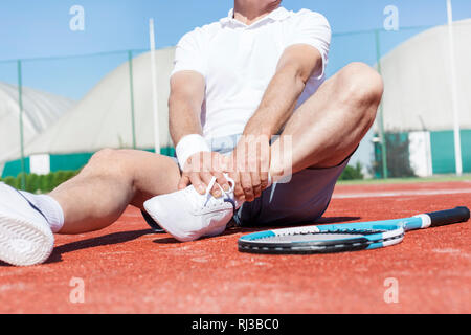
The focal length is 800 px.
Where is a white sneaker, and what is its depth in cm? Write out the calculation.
Location: (193, 211)
Edge pixels: (151, 216), (238, 206)
Apparent size = sqrt((238 - 151)^2 + (216 - 206)^2) = 88 px
Real size ≈ 20.6 cm
Distance from the camera = focal length * real size / apparent size = 800 * 20.6 / 88 = 187.3 cm
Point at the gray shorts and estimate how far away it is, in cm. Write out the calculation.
Location: (286, 196)
Edge pixels: (143, 213), (330, 196)
Apparent size = sqrt((330 - 143)^2 + (213 - 196)^2) = 188 px
Real size ≈ 50.7 cm
Distance from the camera = focal length * real size / apparent size = 800 * 50.7 / 188 = 215.7 cm
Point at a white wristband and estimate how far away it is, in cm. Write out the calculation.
Location: (189, 148)
Edge pixels: (177, 157), (203, 137)
Apparent size = sqrt((203 - 177)^2 + (157 - 137)^2) = 33 px
Real size ≈ 8.0 cm
Distance from the camera = focal length * real size / apparent size = 800 * 8.0 / 33 = 193.9 cm
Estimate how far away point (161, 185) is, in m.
2.05
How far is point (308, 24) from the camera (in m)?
2.20
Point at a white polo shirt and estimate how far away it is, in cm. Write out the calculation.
Location: (247, 62)
Edge pixels: (205, 91), (322, 16)
Apparent size = sqrt((322 - 205)^2 + (91 - 16)^2) = 139 px
Real size ≈ 38.7 cm
Distance from the camera = focal length * real size / apparent size = 800 * 38.7 / 139 = 222.7 cm
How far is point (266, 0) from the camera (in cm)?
231.8
